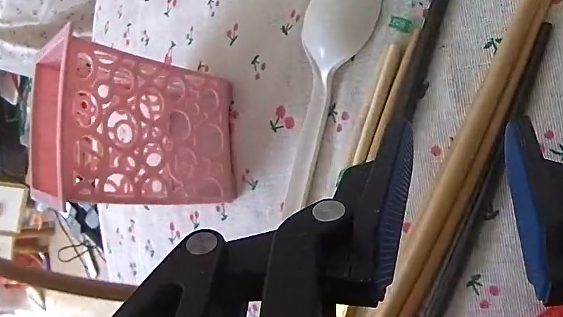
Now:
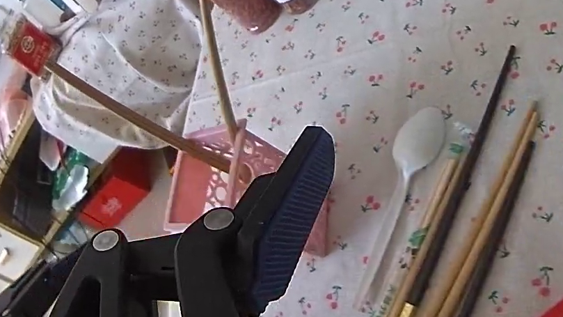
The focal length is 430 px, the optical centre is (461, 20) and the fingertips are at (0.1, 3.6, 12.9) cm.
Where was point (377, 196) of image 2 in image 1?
[289, 106]
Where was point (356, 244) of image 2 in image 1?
[269, 182]
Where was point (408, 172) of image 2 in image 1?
[327, 66]
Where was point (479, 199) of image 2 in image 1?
[442, 115]
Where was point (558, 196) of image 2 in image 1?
out of view
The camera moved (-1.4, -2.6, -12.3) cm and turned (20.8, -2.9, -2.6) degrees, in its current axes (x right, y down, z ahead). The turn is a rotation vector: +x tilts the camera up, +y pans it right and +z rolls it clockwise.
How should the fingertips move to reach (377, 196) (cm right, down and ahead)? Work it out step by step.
Match in image 1: (289, 106)
Lens distortion: noticeable, but triangulation still works here
Corrected for the turn = (289, 106) rotated by (-20.8, 2.9, 2.6) degrees = (282, 277)
Shift in x = 282 - 377 = -95 px
Pixels from centre = 282 - 461 = -179 px
Depth = (focal length * move right - pixels from centre * move ahead) / shift = (430 * (-1.4) - (-179) * (-12.3)) / (-95) = (-602 - 2201.7) / (-95) = -2803.7 / (-95) = 29.5 cm
Right of the camera: about -6.2 cm
Down from the camera: about 13.0 cm
Offset = (right, down, depth) - fingertips = (-6.2, 13.0, 29.5) - (0.1, 3.6, 12.9) = (-6.3, 9.4, 16.6) cm
Would the fingertips close on that exact spot? no
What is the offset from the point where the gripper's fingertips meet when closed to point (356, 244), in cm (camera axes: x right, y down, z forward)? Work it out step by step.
Match in image 1: (269, 182)
Lens distortion: too large to triangulate
Depth: about 26.9 cm
Right of the camera: about -7.5 cm
Down from the camera: about 15.9 cm
Offset = (right, down, depth) - fingertips = (-7.5, 15.9, 26.9) - (0.1, 3.6, 12.9) = (-7.6, 12.3, 14.0) cm
Would the fingertips close on that exact spot? no
